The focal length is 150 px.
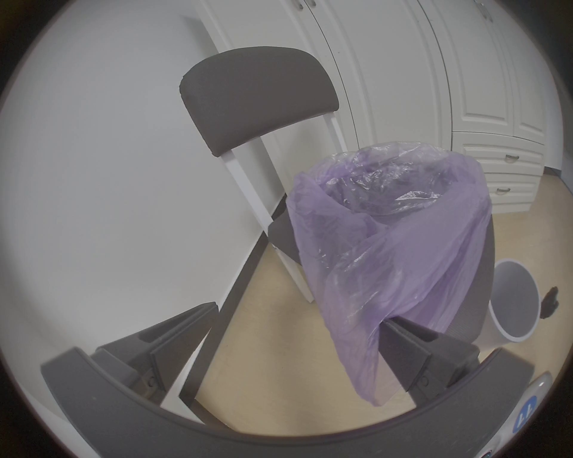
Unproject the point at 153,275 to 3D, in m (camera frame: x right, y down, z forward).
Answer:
(-0.441, 0.153, 0.404)

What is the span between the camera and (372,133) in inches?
19.07

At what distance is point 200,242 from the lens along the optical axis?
0.588 m

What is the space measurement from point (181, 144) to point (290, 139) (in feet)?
1.509

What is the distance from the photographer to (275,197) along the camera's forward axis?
3.643ft

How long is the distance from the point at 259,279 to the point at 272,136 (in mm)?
707

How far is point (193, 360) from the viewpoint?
44.9cm

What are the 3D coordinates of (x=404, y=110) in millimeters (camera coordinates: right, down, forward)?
(426, -429, 378)

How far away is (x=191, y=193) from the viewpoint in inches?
22.03

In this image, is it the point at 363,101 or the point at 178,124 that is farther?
the point at 178,124

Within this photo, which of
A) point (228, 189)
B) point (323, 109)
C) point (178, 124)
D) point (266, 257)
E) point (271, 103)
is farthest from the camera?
point (266, 257)

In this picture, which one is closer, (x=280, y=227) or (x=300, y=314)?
(x=280, y=227)

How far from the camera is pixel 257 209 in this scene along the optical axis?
1.049 feet

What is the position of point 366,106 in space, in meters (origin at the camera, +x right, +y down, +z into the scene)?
(0.291, -0.445, 0.422)

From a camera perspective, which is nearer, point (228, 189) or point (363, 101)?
point (363, 101)

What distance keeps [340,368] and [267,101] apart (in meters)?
0.740

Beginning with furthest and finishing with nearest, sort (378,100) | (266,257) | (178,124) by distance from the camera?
(266,257)
(178,124)
(378,100)

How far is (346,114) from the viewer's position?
47.1 centimetres

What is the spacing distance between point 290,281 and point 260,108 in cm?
67.5

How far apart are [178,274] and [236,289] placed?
0.307 metres

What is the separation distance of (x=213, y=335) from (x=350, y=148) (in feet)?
3.227

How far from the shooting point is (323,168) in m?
0.271

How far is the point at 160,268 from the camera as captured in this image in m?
0.429
